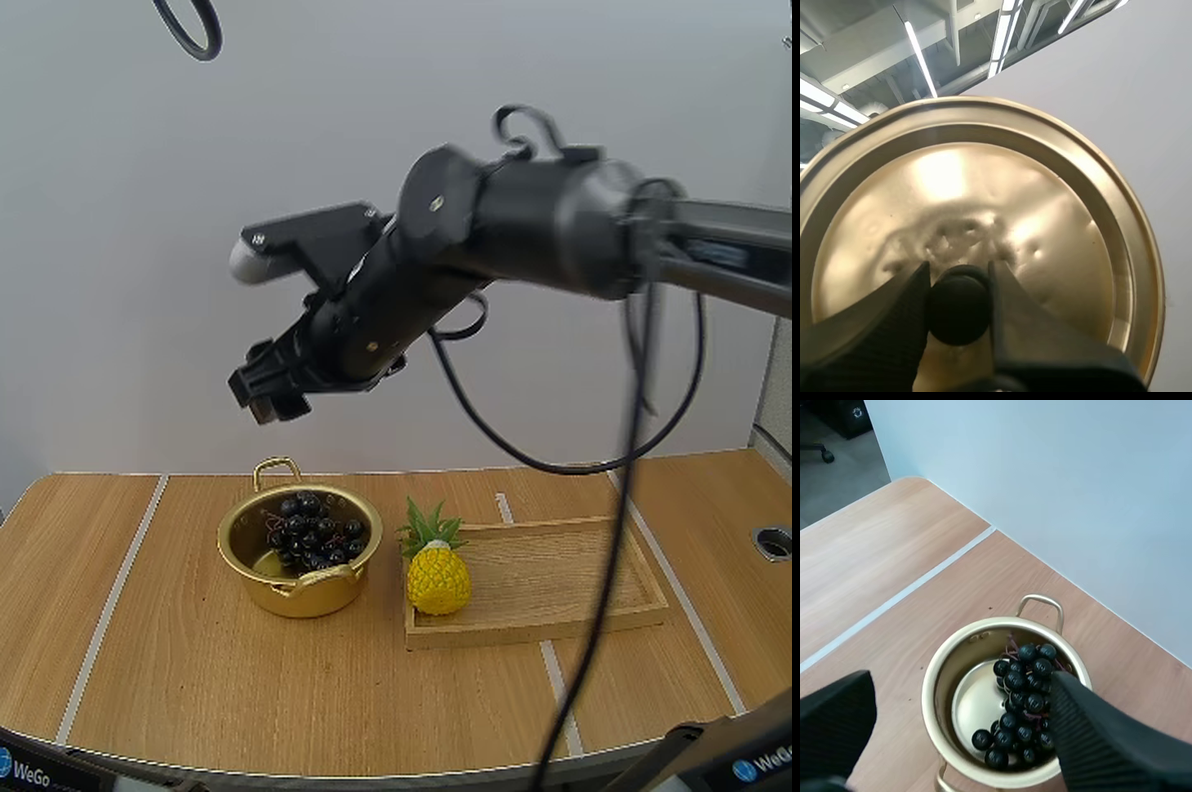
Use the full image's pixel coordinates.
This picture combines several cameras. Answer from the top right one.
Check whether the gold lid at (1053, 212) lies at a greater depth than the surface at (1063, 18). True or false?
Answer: False
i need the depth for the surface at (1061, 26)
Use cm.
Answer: 321.2 centimetres
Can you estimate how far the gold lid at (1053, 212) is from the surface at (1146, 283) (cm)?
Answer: 4.9 centimetres
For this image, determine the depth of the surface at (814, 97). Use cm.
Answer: 238.6 centimetres
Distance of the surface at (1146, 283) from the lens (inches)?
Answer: 5.3 inches
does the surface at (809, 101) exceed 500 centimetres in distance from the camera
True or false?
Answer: False
